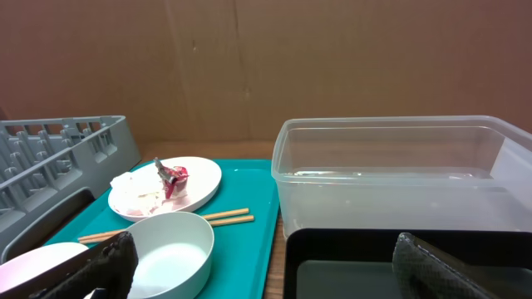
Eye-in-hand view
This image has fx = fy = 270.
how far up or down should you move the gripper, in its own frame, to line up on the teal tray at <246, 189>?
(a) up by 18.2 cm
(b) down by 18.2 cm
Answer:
(b) down by 18.2 cm
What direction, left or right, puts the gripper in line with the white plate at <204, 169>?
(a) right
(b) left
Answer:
(b) left
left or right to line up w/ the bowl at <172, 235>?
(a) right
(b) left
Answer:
(b) left
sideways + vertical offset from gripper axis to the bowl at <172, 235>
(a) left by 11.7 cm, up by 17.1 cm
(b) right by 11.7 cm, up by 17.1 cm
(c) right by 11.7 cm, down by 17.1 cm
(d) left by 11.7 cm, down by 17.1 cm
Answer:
(d) left by 11.7 cm, down by 17.1 cm
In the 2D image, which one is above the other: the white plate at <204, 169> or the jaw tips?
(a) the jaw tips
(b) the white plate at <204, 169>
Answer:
(b) the white plate at <204, 169>
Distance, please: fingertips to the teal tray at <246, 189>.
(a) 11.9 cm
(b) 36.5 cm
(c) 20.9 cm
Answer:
(b) 36.5 cm
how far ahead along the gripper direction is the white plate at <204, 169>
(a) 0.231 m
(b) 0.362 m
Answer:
(b) 0.362 m
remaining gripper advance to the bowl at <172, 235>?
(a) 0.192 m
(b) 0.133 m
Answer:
(a) 0.192 m
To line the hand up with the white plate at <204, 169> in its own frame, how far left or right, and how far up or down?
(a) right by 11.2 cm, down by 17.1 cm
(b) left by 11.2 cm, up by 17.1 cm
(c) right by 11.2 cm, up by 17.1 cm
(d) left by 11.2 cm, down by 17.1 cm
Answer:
(d) left by 11.2 cm, down by 17.1 cm
